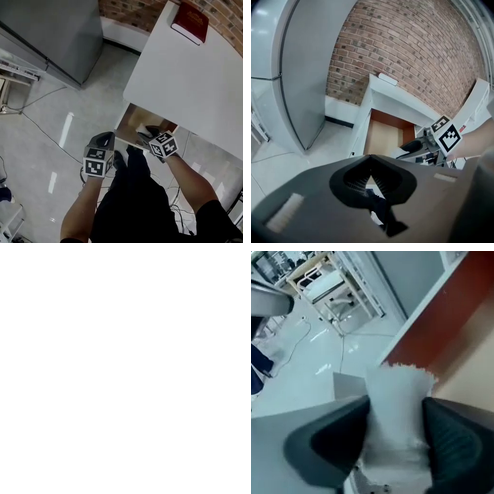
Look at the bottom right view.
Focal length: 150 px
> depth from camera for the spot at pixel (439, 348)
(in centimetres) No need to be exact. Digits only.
24
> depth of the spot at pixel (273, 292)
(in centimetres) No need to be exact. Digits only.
14
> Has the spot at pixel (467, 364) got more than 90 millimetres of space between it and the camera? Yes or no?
yes
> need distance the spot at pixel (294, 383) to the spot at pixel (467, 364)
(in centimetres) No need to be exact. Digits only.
167
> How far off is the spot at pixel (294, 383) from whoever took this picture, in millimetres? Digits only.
1563
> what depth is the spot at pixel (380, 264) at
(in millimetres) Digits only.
458
